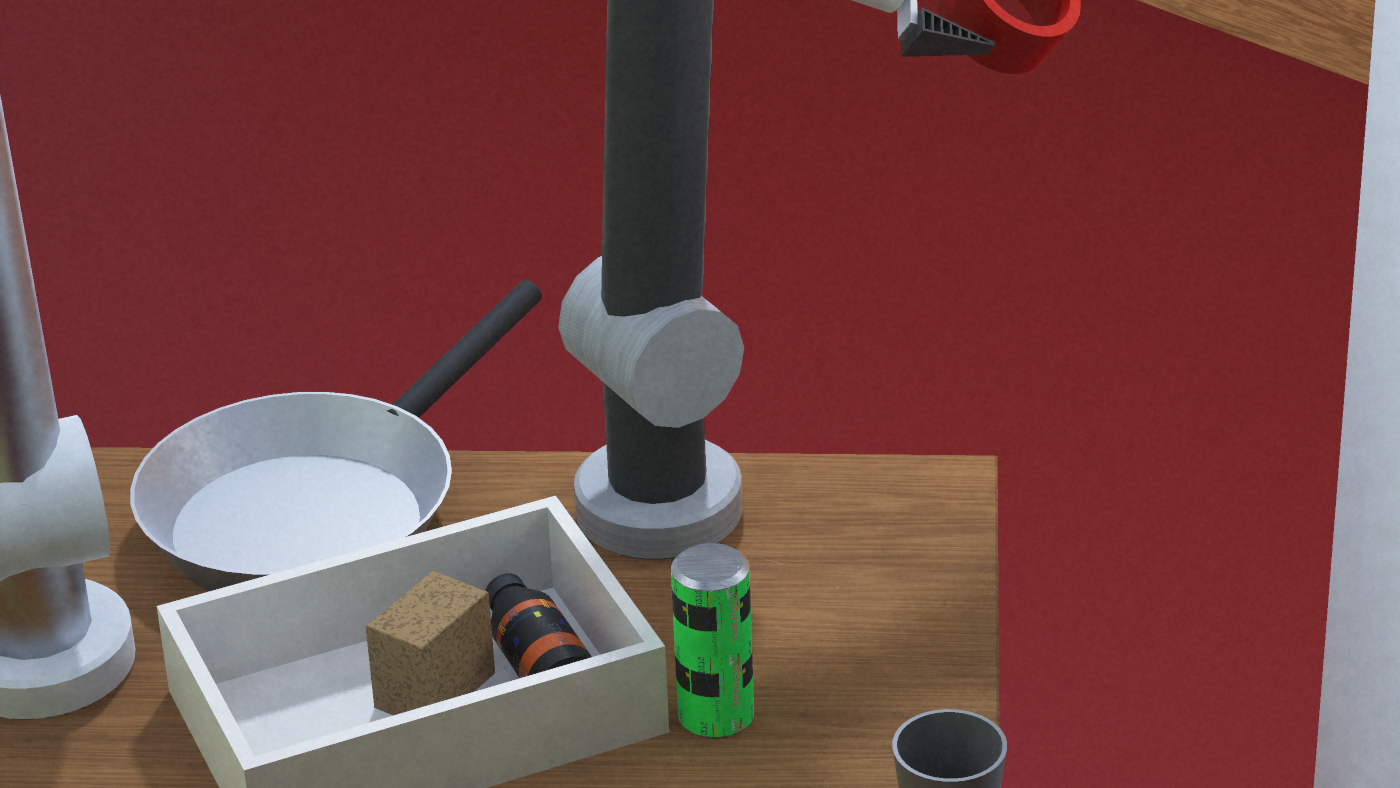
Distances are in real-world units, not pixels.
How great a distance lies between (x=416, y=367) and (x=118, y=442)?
38.8 cm

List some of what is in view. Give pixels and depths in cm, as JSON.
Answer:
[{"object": "box", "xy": [430, 645], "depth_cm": 242.9}, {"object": "pan", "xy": [305, 471], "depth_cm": 273.2}]

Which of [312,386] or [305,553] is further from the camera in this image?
[312,386]

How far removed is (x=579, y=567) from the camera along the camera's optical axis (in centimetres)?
252.0

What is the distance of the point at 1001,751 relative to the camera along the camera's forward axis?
89.74 inches

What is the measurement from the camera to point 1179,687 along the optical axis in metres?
3.885

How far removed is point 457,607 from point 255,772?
208 mm

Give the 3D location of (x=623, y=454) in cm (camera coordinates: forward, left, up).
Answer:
(261.2, 5.6, -4.5)

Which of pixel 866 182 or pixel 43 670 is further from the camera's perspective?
pixel 866 182

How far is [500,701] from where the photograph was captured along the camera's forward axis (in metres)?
2.379

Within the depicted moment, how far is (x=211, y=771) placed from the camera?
2.435m

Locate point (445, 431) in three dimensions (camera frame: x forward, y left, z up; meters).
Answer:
(4.357, 0.313, -0.046)

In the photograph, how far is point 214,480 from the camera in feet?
8.944

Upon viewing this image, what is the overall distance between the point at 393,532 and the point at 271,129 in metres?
2.433

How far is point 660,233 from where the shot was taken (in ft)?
8.217

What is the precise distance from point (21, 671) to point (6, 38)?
294.2 centimetres

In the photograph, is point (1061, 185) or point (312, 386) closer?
point (312, 386)

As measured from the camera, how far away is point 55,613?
2480 millimetres
